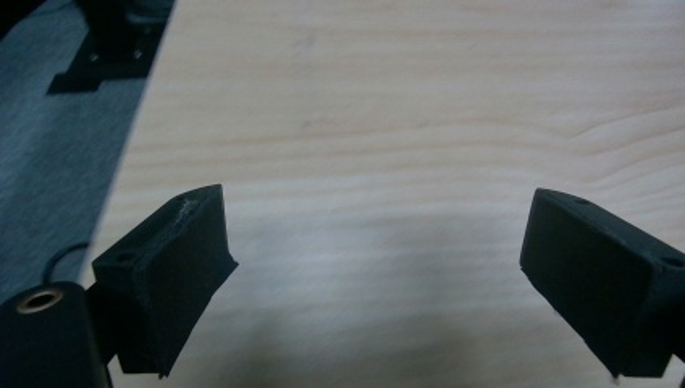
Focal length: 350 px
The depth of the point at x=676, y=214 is 5.3 in.
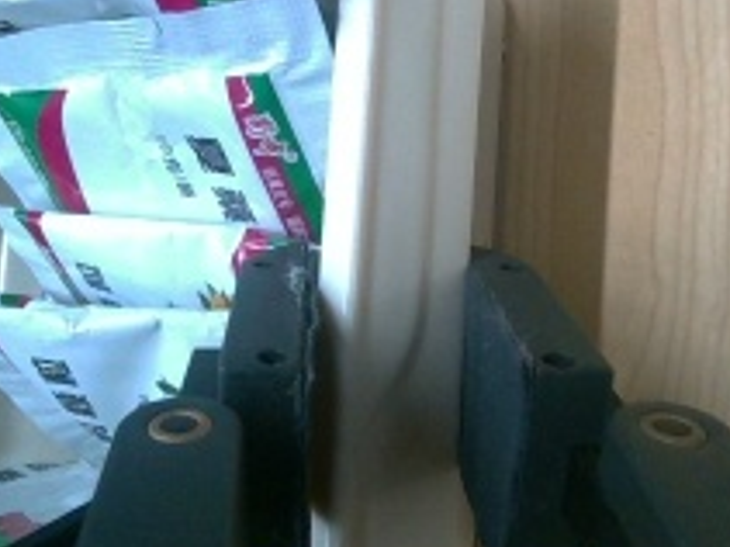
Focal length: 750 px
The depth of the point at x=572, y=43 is 5.4 in.
